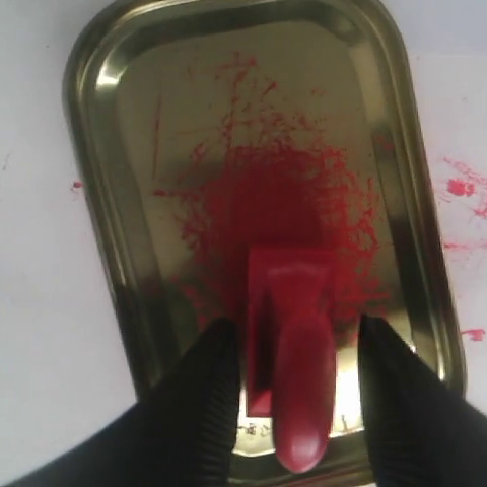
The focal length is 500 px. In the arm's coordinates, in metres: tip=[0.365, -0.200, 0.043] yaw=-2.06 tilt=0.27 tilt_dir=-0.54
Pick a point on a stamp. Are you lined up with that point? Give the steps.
Stamp: at (292, 355)
Going straight down, the gripper lands at: (297, 353)
Offset right in the image ≈ -0.002 m
Offset up in the image ≈ 0.007 m
Image right, in the arm's axes = (cos(yaw), sin(yaw)) = (cos(-2.06), sin(-2.06)) = (-0.470, -0.883)
Image up, in the arm's axes = (-sin(yaw), cos(yaw)) = (0.883, -0.470)
Move = offset right * image right + offset up * image up = -0.002 * (-0.470, -0.883) + 0.007 * (0.883, -0.470) = (0.007, -0.002) m
New position = tip + move = (0.365, -0.200) + (0.007, -0.002) = (0.372, -0.202) m
Length of the move = sqrt(0.007^2 + (-0.002)^2) = 0.007 m
Lined up (within 0.02 m)? 0.007 < 0.02, so yes
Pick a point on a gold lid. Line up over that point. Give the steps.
Gold lid: at (186, 81)
Going straight down, the gripper lands at: (297, 353)
Offset right in the image ≈ -0.029 m
Offset up in the image ≈ 0.067 m
Image right, in the arm's axes = (cos(yaw), sin(yaw)) = (cos(-2.06), sin(-2.06)) = (-0.470, -0.883)
Image up, in the arm's axes = (-sin(yaw), cos(yaw)) = (0.883, -0.470)
Move = offset right * image right + offset up * image up = -0.029 * (-0.470, -0.883) + 0.067 * (0.883, -0.470) = (0.073, -0.006) m
New position = tip + move = (0.365, -0.200) + (0.073, -0.006) = (0.438, -0.206) m
Length of the move = sqrt(0.073^2 + (-0.006)^2) = 0.073 m
Lined up to begin with (within 0.02 m)? 0.073 >= 0.02, so no
